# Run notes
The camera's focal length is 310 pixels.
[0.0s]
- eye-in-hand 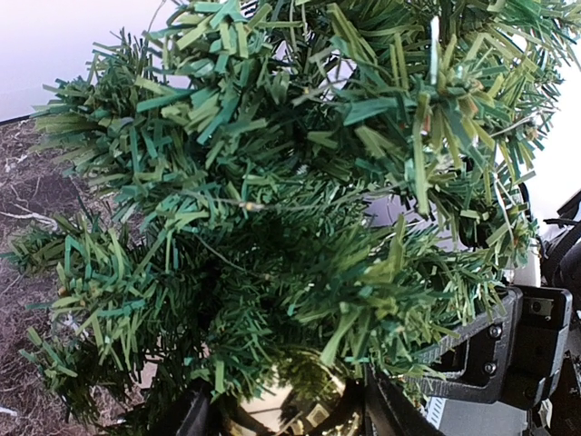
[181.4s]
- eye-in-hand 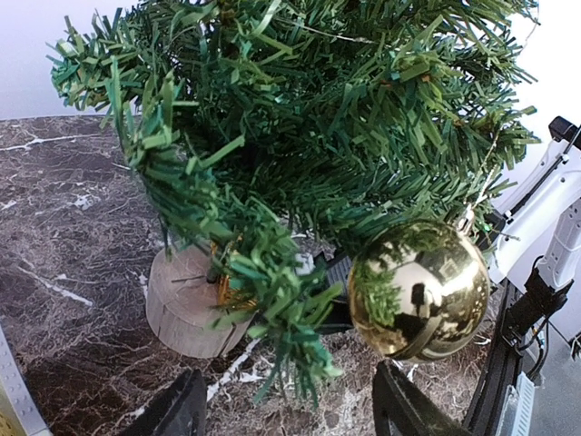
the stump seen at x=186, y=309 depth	21.2 centimetres
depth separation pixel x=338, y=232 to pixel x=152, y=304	8.8 centimetres
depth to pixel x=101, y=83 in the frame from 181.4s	8.3 centimetres
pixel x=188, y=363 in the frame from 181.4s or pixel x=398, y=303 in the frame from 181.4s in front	Pixel x=398, y=303 in the frame from 181.4s
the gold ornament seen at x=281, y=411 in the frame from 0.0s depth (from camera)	7.2 centimetres
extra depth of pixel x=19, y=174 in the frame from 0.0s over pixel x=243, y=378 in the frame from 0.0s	23.0 centimetres
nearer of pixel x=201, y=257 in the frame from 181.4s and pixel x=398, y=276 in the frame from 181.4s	Pixel x=398, y=276 in the frame from 181.4s
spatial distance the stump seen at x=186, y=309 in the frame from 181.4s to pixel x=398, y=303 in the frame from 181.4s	17.1 centimetres
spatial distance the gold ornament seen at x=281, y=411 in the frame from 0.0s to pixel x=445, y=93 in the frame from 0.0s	9.1 centimetres
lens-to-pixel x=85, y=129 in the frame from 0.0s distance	7.7 centimetres
